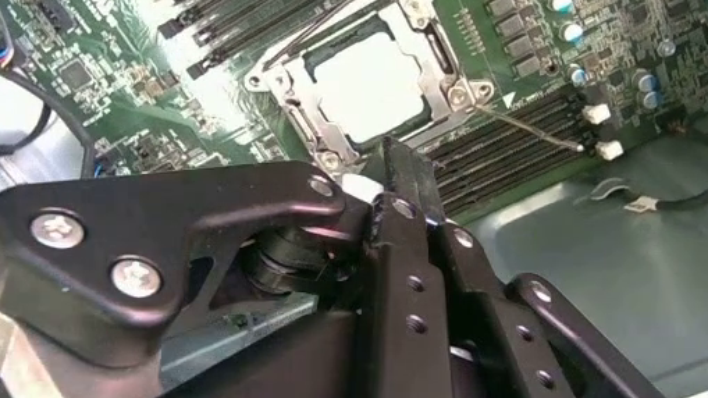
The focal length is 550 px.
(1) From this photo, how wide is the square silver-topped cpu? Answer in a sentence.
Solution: The square silver-topped cpu is approximately 0.048 metres in width.
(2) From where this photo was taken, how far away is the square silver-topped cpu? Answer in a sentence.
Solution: Relative to the camera, the square silver-topped cpu sits at a depth of 0.257 metres.
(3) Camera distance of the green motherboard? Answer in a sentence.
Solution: Looking through the camera, the green motherboard is about 0.254 metres away.
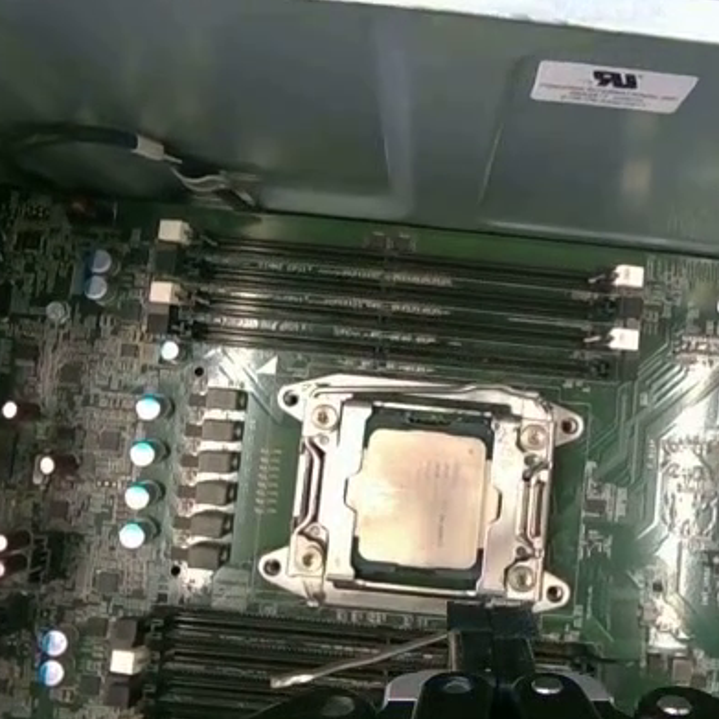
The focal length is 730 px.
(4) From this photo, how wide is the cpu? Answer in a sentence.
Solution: The cpu is approximately 0.045 metres in width.
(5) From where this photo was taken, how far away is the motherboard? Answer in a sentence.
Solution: Relative to the camera, the motherboard sits at a depth of 0.251 metres.
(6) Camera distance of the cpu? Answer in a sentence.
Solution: Looking through the camera, the cpu is about 0.239 metres away.
